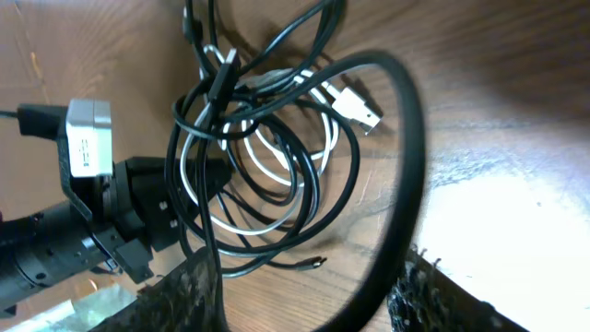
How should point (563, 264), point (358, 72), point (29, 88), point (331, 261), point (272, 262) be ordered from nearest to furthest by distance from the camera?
point (563, 264)
point (358, 72)
point (331, 261)
point (272, 262)
point (29, 88)

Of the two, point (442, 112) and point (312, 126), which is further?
point (312, 126)

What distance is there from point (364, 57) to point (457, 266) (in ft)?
0.39

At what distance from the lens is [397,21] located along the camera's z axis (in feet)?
0.47

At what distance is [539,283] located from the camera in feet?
0.43

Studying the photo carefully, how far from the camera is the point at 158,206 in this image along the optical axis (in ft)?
0.75

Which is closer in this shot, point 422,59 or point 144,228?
point 422,59

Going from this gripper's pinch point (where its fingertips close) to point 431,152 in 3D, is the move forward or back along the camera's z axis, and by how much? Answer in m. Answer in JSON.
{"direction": "forward", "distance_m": 0.053}

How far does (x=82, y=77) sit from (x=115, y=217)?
47.4cm

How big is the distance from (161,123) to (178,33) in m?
0.12

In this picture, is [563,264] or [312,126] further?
[312,126]

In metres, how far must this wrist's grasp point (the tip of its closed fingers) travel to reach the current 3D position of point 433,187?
0.10

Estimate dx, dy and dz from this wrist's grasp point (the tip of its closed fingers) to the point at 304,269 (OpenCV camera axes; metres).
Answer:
(0.010, 0.050, 0.145)

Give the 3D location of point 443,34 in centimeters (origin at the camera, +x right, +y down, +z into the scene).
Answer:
(6.7, -5.7, 13.1)

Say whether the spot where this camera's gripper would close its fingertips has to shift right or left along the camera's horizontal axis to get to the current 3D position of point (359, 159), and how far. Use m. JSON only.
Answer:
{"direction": "right", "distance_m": 0.039}

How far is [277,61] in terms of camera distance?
20.3 centimetres

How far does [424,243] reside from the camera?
0.534 ft

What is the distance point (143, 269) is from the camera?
0.22 m

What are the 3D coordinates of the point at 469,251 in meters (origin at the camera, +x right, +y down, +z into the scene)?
(0.088, 0.043, 0.147)

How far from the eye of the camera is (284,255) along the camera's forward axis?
0.834ft

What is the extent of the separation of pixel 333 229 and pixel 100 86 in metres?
0.47

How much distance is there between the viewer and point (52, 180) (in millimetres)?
808

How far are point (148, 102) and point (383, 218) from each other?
1.036ft

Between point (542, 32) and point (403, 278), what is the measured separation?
10.5cm

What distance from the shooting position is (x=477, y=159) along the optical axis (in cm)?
13.5

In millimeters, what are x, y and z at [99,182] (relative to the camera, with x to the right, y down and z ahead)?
(-136, 12, 209)

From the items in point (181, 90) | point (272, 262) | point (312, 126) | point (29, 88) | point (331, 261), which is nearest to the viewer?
point (312, 126)
